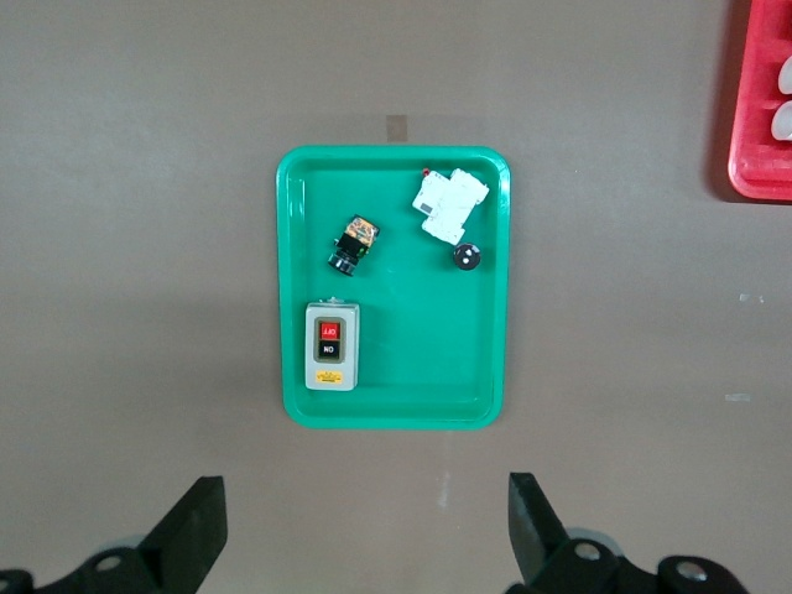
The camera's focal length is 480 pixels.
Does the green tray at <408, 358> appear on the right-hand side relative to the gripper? Yes
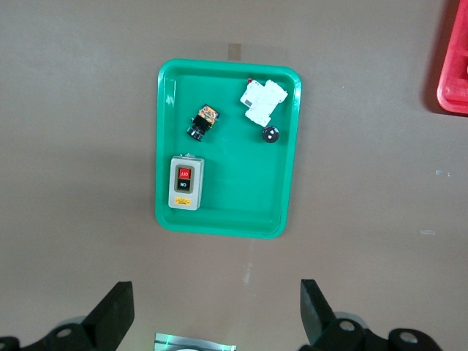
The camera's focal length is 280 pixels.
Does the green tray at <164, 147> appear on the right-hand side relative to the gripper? No
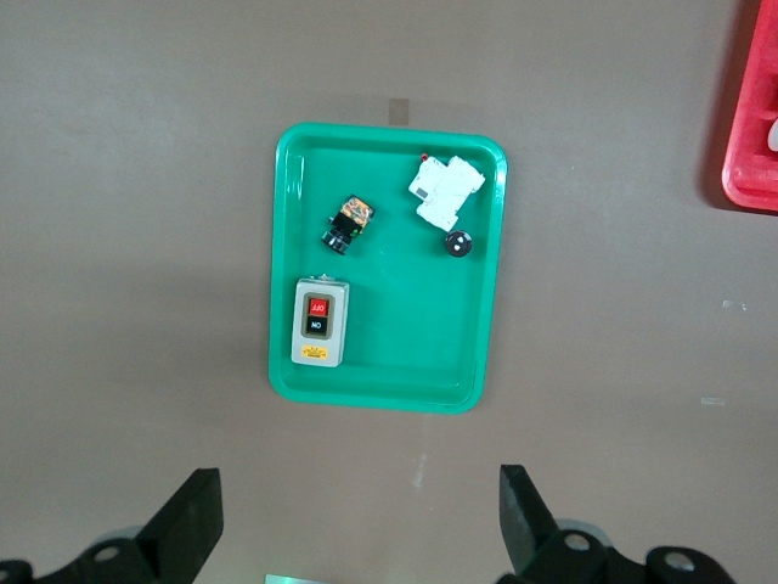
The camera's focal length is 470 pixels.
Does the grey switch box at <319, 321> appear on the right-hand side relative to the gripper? No
